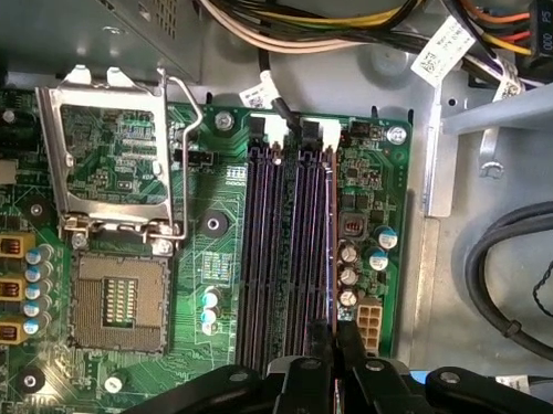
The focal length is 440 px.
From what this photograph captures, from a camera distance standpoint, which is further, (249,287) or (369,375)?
(249,287)

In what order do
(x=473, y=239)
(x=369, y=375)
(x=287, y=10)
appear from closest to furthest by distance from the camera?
(x=369, y=375) < (x=287, y=10) < (x=473, y=239)

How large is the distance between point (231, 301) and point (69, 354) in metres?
0.075

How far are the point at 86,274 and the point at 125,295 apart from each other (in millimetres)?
18

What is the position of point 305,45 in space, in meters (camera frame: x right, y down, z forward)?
(0.012, -0.067, 0.180)

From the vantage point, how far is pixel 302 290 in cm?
18.2

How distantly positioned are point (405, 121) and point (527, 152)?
0.206 feet

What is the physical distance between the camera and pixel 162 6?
136mm

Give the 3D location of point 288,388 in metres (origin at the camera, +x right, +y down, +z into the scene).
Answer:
(0.003, 0.043, 0.104)

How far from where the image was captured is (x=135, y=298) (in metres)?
0.191

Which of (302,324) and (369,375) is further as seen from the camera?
(302,324)

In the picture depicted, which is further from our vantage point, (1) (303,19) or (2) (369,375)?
(1) (303,19)

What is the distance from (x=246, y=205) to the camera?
18.2 centimetres

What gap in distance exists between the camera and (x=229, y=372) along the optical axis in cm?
10.7

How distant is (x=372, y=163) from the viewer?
0.182 m

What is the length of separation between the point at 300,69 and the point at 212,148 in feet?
0.169

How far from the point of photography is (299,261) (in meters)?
0.181

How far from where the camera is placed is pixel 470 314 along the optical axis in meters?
0.202

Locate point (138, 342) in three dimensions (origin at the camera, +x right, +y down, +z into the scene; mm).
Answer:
(-59, 58, 192)

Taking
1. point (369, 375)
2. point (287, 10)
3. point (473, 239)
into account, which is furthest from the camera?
point (473, 239)

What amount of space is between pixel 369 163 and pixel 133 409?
0.129 metres

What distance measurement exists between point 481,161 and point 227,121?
0.350ft

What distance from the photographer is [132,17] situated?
0.112 metres
